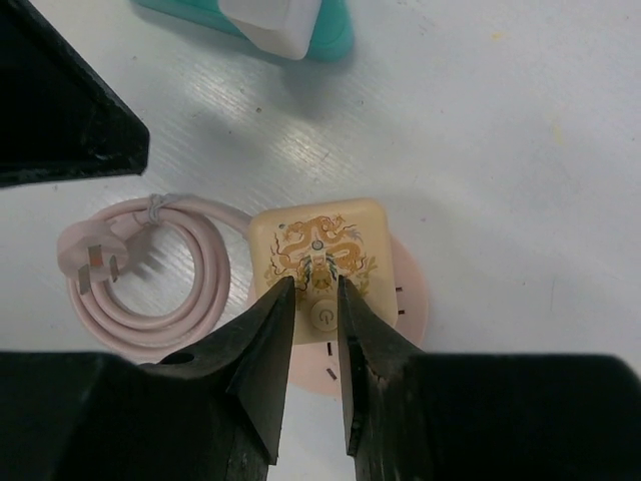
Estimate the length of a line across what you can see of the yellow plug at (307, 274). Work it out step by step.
Physical span ≈ 5.6 cm
Edges: (255, 281), (392, 263)
Span in the image = √((392 - 255)² + (281 - 263)²) = 138 px
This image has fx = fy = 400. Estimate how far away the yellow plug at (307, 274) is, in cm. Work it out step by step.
Distance = focal length · physical span / span in the image = 400 · 5.6 / 138 = 16.2 cm
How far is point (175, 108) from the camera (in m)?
0.250
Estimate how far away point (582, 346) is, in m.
0.240
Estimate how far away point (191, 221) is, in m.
0.241
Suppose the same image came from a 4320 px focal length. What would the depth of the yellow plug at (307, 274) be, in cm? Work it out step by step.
Distance = focal length · physical span / span in the image = 4320 · 5.6 / 138 = 175.3 cm
